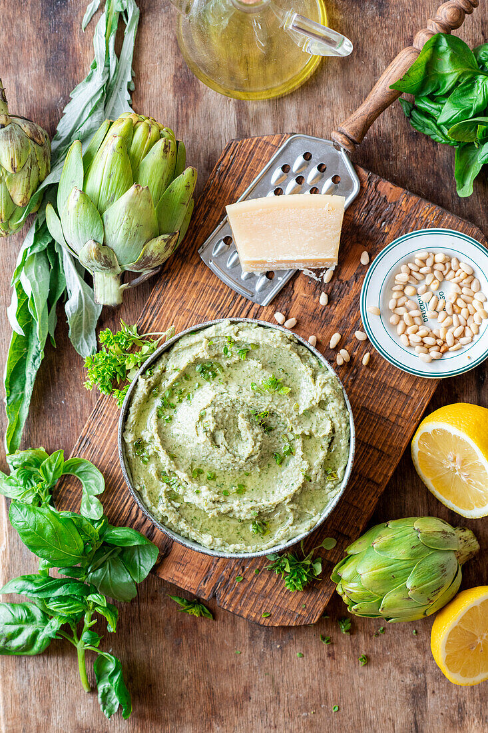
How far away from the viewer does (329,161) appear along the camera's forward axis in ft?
7.66

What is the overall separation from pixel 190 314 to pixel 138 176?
56 centimetres

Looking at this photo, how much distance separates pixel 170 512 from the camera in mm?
2066

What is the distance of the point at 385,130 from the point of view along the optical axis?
7.91ft

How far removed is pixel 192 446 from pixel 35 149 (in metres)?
1.27

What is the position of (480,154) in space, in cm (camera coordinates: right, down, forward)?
(88, -79, 221)

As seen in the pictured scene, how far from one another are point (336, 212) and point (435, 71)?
0.60 metres

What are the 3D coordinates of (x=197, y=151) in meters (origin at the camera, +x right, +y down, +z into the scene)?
(-0.19, -0.89, 2.45)

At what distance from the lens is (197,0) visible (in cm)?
230

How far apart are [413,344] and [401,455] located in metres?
0.43

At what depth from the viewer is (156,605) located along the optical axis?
2.44m

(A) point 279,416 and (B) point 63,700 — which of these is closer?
(A) point 279,416

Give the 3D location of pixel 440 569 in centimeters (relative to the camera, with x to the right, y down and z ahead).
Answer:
(70, 72, 211)

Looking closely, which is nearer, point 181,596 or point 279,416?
point 279,416

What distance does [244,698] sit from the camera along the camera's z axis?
2430mm

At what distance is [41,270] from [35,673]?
1659 millimetres

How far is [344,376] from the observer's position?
2.35 m

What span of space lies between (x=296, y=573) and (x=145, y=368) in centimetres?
96

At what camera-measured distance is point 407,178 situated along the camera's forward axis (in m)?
2.41

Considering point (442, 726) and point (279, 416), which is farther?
point (442, 726)

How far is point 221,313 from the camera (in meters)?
2.38
